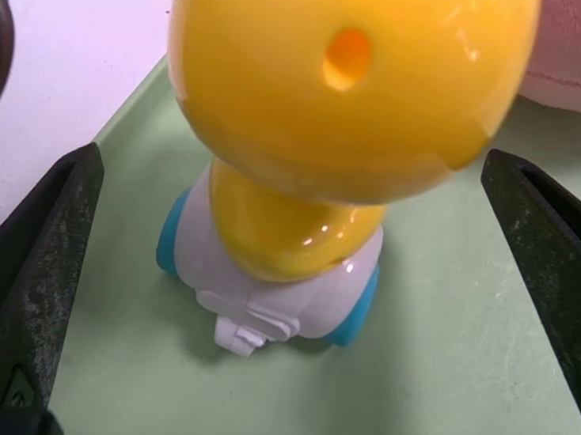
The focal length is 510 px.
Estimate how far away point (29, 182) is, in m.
0.166
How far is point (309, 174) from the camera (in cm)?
6.6
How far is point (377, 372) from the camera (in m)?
0.143
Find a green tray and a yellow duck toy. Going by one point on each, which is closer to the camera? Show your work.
Green tray: pixel (445, 381), depth ≈ 14.3 cm
Yellow duck toy: pixel (353, 23), depth ≈ 5.5 cm
Depths: 5.5 < 14.3
Answer: yellow duck toy
